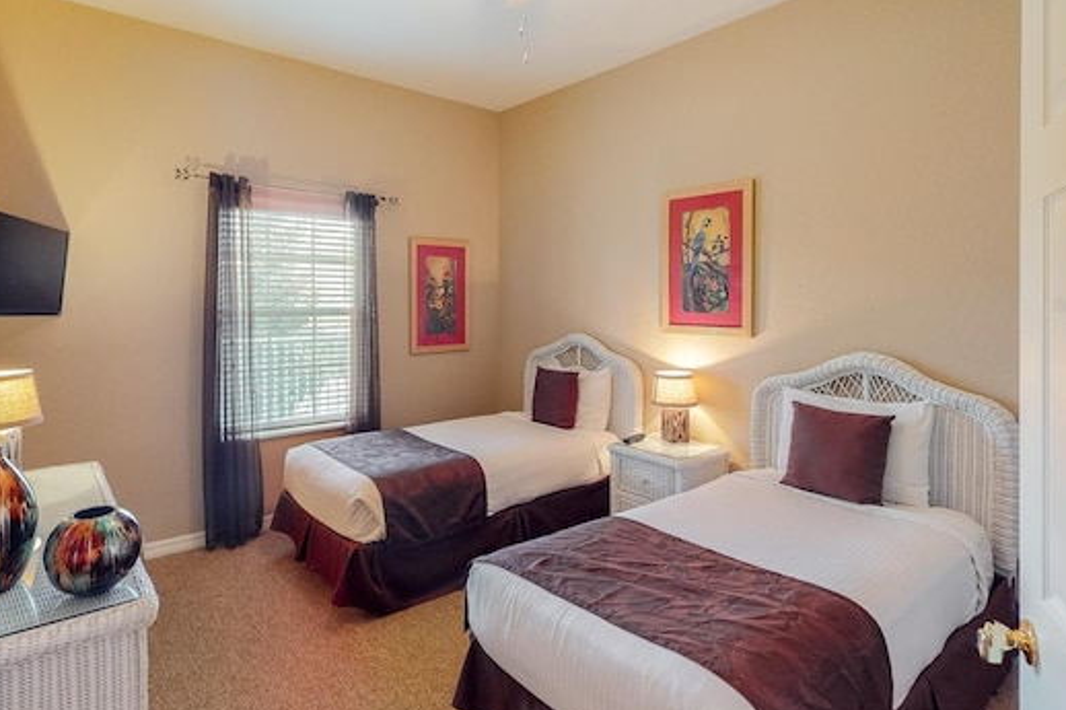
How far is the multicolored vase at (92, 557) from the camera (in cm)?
139.8
